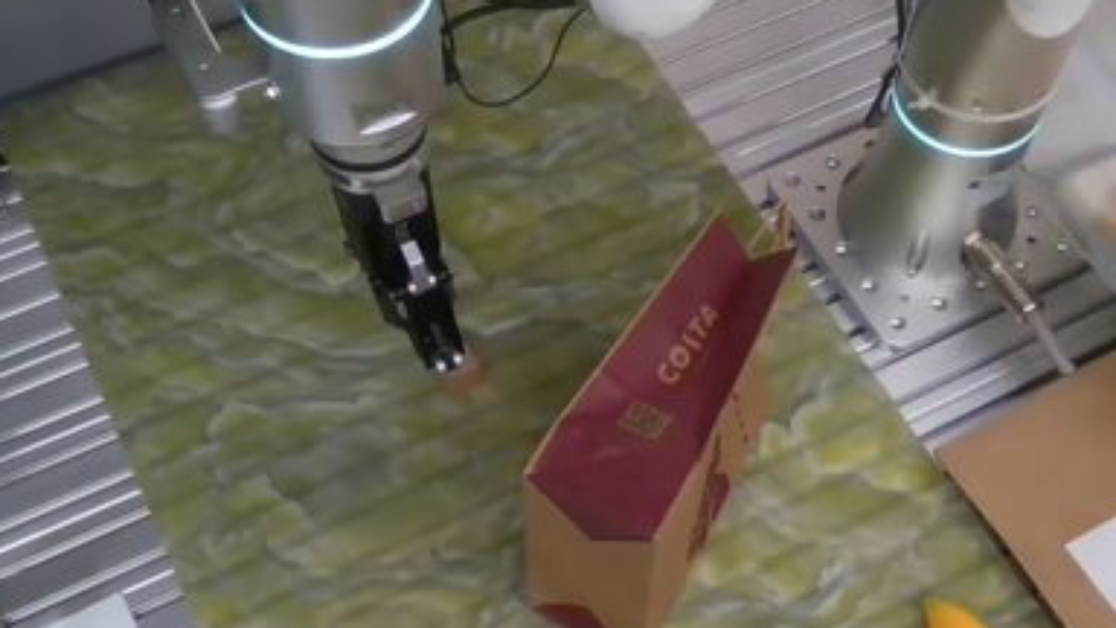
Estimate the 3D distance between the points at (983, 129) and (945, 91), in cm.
4.6
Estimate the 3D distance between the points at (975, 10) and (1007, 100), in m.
0.09
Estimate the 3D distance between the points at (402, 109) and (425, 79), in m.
0.02
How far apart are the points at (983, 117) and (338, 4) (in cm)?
57.3
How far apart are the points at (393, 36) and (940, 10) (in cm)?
48.3
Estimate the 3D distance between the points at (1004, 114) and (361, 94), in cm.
55.1
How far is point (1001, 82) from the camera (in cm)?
101.1
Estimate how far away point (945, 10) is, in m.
0.99
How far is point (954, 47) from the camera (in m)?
1.00
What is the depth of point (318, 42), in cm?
67.1
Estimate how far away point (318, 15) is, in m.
0.66
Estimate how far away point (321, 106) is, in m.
0.71
